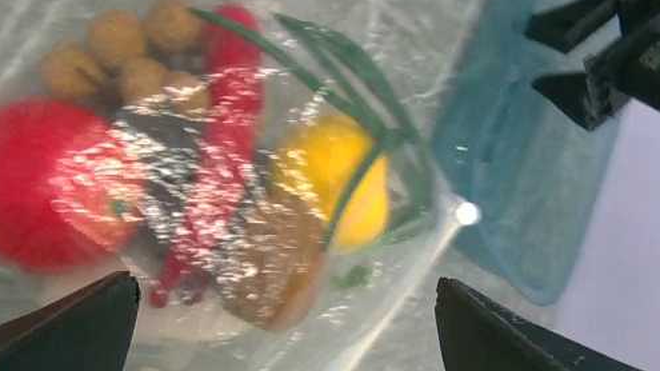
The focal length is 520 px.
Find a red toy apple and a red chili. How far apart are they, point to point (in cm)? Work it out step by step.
Red toy apple: pixel (46, 183), depth ≈ 20.8 cm
Red chili: pixel (226, 150), depth ≈ 24.1 cm
Offset in the image plane ≈ 7.0 cm
Depth offset = 24.1 - 20.8 = 3.3 cm
Distance = √(offset in the image plane² + depth offset²) = √(7.0² + 3.3²) = 7.7 cm
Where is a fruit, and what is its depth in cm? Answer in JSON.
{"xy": [315, 162], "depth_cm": 26.8}
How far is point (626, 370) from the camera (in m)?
0.086
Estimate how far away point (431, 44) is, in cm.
48.5
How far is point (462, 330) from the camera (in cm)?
12.7
